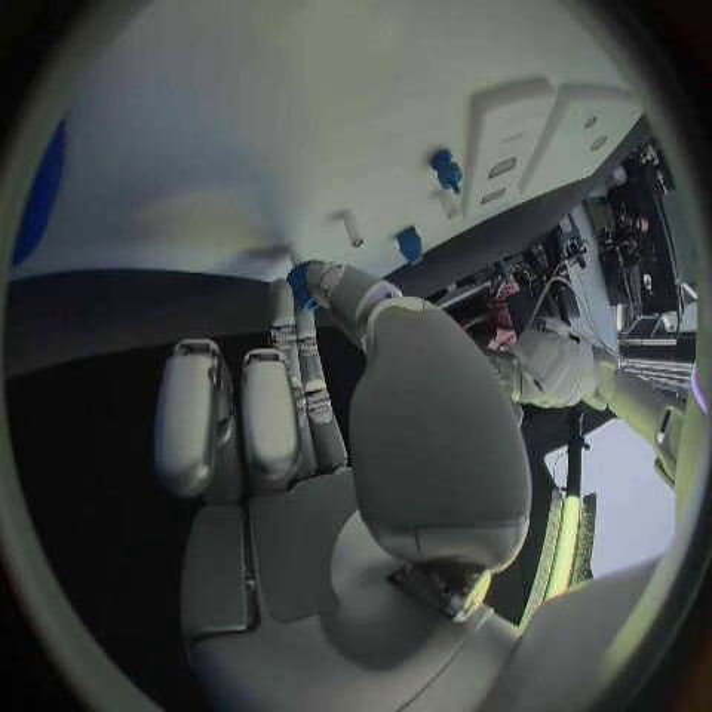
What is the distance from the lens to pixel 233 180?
6.2cm

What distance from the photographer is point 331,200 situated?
0.331 feet

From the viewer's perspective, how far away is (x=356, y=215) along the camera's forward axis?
0.399ft

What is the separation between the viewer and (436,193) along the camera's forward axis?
0.403 ft

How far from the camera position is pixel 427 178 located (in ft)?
0.348

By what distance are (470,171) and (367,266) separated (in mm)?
128

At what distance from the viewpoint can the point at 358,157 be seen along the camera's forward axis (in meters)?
0.079

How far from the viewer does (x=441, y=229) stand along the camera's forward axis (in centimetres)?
18.1

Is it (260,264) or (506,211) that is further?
(506,211)

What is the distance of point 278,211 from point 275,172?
2.2 cm

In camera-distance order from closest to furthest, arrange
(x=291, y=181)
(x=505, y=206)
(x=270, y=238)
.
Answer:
1. (x=291, y=181)
2. (x=270, y=238)
3. (x=505, y=206)

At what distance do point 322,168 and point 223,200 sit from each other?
47mm

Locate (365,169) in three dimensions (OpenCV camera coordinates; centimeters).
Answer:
(0.8, -7.8, 8.7)

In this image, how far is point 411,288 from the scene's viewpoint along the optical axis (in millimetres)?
385

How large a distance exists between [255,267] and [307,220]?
0.156ft

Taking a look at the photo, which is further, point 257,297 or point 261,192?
point 257,297

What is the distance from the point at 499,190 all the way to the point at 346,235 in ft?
0.451

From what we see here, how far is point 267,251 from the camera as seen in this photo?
0.383 feet

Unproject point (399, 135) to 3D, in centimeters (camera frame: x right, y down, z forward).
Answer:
(2.3, -8.4, 7.1)

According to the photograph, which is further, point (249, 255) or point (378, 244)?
point (378, 244)

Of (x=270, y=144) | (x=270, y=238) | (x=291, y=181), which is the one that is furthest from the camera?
(x=270, y=238)

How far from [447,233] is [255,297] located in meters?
0.210

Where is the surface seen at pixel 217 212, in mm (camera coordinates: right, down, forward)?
(-62, -53, 72)
